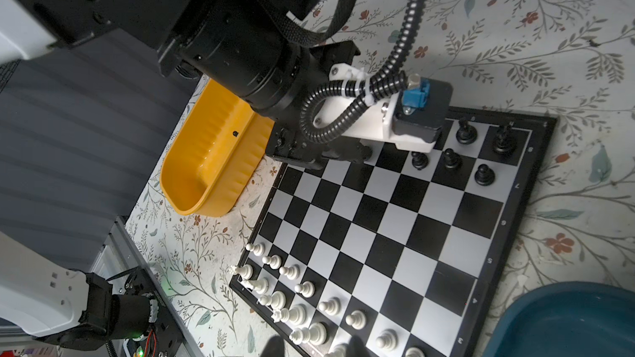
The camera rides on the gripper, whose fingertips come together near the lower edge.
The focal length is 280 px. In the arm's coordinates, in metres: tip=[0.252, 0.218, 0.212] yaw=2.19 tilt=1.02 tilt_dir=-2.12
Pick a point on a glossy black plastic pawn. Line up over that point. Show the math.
Glossy black plastic pawn: at (420, 161)
Going straight down, the gripper lands at: (431, 338)
Gap right in the picture: about 0.018 m (as if seen from straight overhead; perspective puts the point's pixel left of the landing spot)
Gap up in the picture: about 0.148 m
Picture right, in the arm's axes = (cos(yaw), sin(yaw)) = (cos(2.19), sin(2.19)) = (-0.580, 0.814)
Picture up, in the arm's axes = (-sin(yaw), cos(yaw)) = (-0.814, -0.580)
Move = gap right * picture right + gap up * picture up = 0.018 * (-0.580, 0.814) + 0.148 * (-0.814, -0.580) = (-0.131, -0.071) m
New position = tip + move = (0.252, 0.218) + (-0.131, -0.071) = (0.121, 0.147) m
Length of the move = sqrt((-0.131)^2 + (-0.071)^2) = 0.149 m
Lined up to begin with (within 0.02 m)? 0.149 >= 0.02, so no
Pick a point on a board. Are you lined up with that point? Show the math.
Board: at (398, 238)
Going straight down, the gripper lands at: (431, 338)
Gap right in the picture: about -0.017 m
Gap up in the picture: about 0.083 m
Picture right, in the arm's axes = (cos(yaw), sin(yaw)) = (cos(2.19), sin(2.19)) = (-0.580, 0.814)
Picture up, in the arm's axes = (-sin(yaw), cos(yaw)) = (-0.814, -0.580)
Move = gap right * picture right + gap up * picture up = -0.017 * (-0.580, 0.814) + 0.083 * (-0.814, -0.580) = (-0.058, -0.062) m
New position = tip + move = (0.252, 0.218) + (-0.058, -0.062) = (0.194, 0.156) m
Length of the move = sqrt((-0.058)^2 + (-0.062)^2) = 0.085 m
Lined up (within 0.02 m)? 0.085 >= 0.02, so no
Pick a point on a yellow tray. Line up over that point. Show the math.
Yellow tray: at (216, 182)
Going straight down, the gripper lands at: (431, 338)
Gap right in the picture: about -0.252 m
Gap up in the picture: about 0.188 m
Picture right, in the arm's axes = (cos(yaw), sin(yaw)) = (cos(2.19), sin(2.19)) = (-0.580, 0.814)
Picture up, in the arm's axes = (-sin(yaw), cos(yaw)) = (-0.814, -0.580)
Move = gap right * picture right + gap up * picture up = -0.252 * (-0.580, 0.814) + 0.188 * (-0.814, -0.580) = (-0.007, -0.314) m
New position = tip + move = (0.252, 0.218) + (-0.007, -0.314) = (0.245, -0.096) m
Length of the move = sqrt((-0.007)^2 + (-0.314)^2) = 0.314 m
Lined up to begin with (within 0.02 m)? 0.314 >= 0.02, so no
